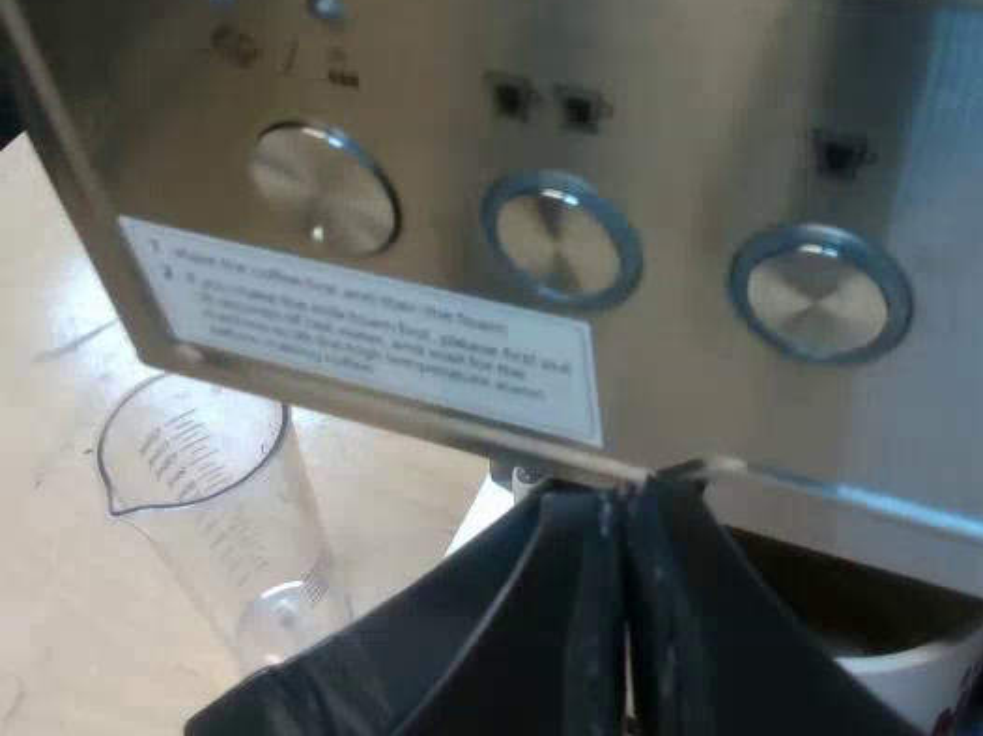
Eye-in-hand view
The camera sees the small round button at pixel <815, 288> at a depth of 12.1cm.
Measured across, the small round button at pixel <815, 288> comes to 1.9cm.
